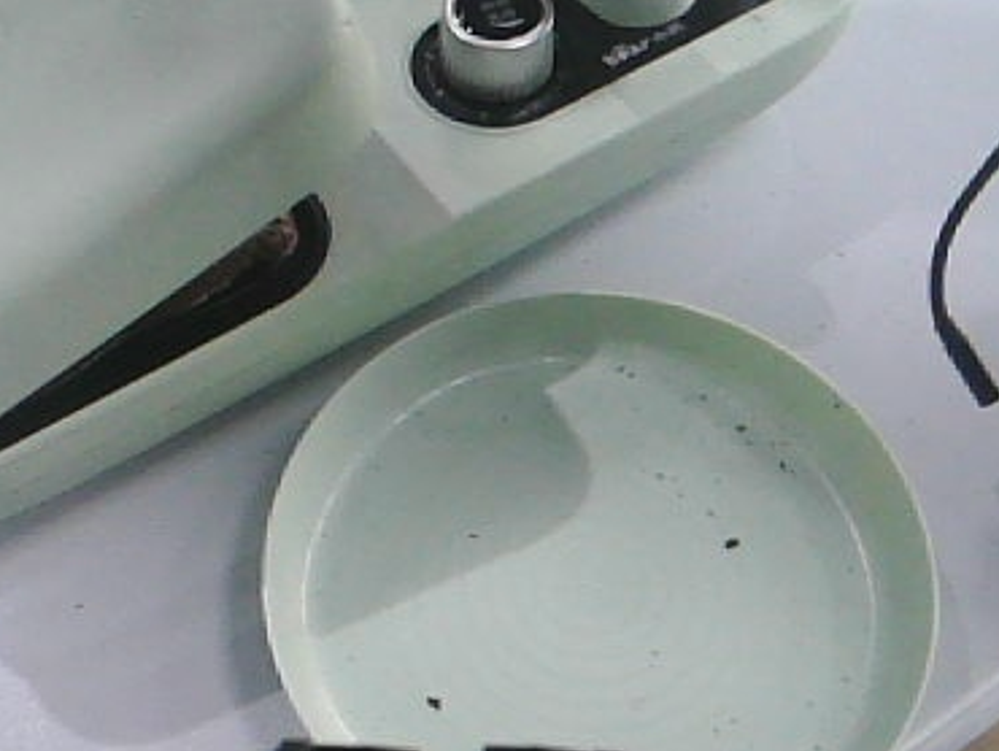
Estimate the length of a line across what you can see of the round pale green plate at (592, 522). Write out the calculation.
Physical size ≈ 18.4 cm
Edge pixels: (279, 491), (929, 656)
Size in the image = √((929 − 279)² + (656 − 491)²) = 671 px
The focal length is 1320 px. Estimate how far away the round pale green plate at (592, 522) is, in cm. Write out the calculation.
Depth = focal length × physical size ÷ size in the image = 1320 × 18.4 ÷ 671 = 36.2 cm
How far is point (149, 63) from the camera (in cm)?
30.6
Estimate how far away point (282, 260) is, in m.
0.361
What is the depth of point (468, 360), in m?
0.408
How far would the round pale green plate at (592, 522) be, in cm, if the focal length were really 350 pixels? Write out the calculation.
Depth = focal length × physical size ÷ size in the image = 350 × 18.4 ÷ 671 = 9.6 cm
